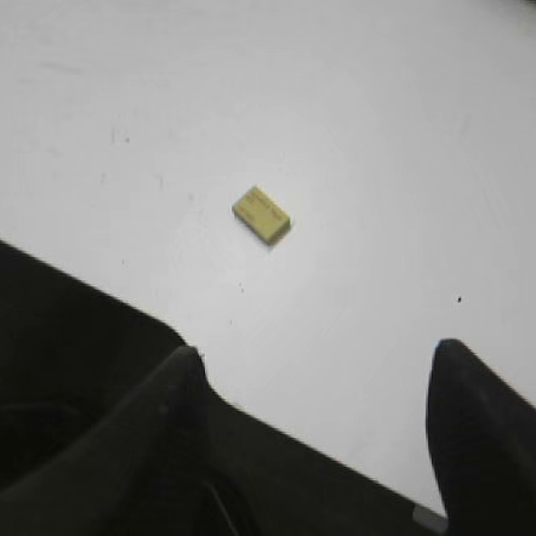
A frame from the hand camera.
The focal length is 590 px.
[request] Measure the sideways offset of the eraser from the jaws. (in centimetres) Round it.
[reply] Left by 3 centimeters.
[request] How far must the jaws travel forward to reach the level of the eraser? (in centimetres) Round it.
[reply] Approximately 25 centimeters.
